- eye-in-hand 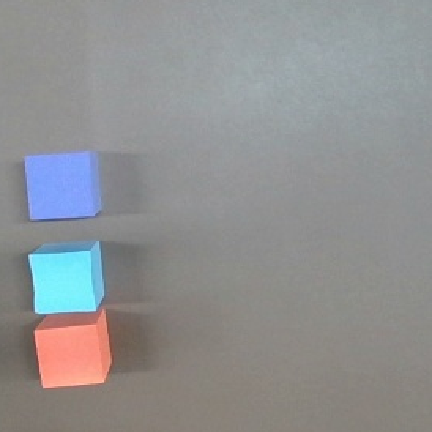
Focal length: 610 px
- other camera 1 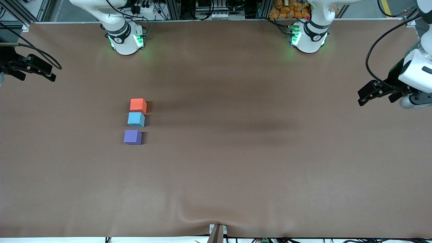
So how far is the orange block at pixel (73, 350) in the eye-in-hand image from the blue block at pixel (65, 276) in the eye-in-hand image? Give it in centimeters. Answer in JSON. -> {"estimate_cm": 7}
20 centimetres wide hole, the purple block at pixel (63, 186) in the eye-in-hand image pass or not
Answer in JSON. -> {"estimate": true}
